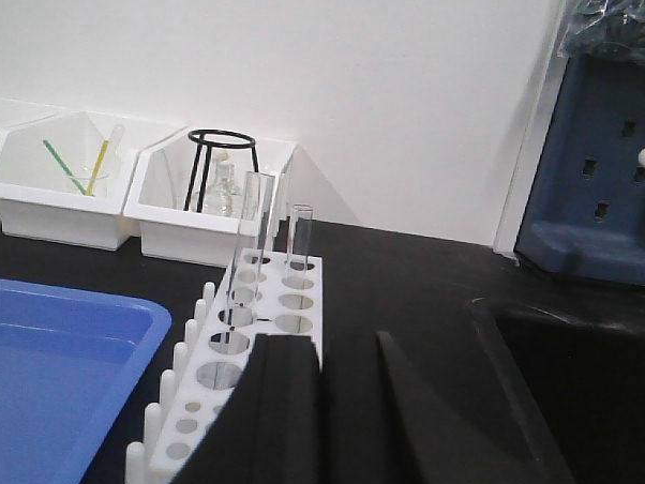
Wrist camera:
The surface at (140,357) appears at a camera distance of 0.373 metres.
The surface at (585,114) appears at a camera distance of 0.694 metres.
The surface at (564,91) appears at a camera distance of 0.695 metres.
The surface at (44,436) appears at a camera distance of 0.333 metres.
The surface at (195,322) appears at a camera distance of 0.347 metres.
